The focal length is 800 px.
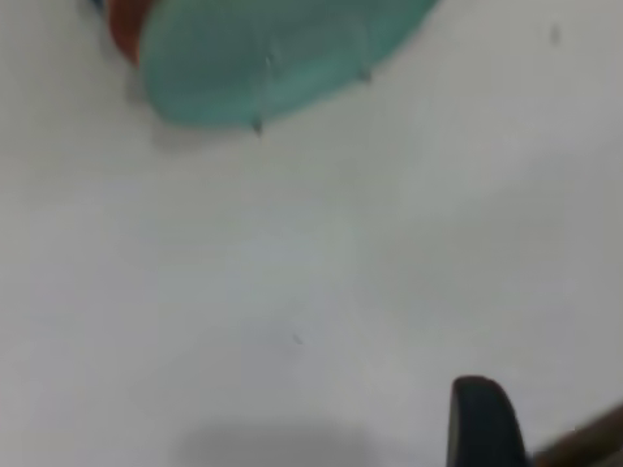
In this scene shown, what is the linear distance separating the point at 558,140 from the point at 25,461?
0.402 m

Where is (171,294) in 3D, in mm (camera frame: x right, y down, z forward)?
(-90, 39, 517)

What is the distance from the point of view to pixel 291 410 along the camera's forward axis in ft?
1.653

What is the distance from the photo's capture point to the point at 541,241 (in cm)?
53.0

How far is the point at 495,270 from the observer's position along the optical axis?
525 millimetres

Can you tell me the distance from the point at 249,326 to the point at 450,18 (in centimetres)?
25.5

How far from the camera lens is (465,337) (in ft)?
1.692

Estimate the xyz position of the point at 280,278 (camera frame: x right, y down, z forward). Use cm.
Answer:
(-2.0, 2.9, 52.1)

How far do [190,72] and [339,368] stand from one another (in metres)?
0.205

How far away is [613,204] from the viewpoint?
0.535 metres

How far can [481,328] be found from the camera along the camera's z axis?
0.517 m

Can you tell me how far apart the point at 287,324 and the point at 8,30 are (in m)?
0.273

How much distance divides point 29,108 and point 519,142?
32.9 cm

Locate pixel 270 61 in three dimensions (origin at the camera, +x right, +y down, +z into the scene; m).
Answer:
(-0.026, -0.108, 0.508)

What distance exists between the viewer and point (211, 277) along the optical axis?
52.0cm

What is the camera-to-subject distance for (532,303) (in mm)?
521

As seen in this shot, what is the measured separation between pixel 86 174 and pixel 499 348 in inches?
11.55

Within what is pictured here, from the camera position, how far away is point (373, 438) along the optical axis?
1.644 ft
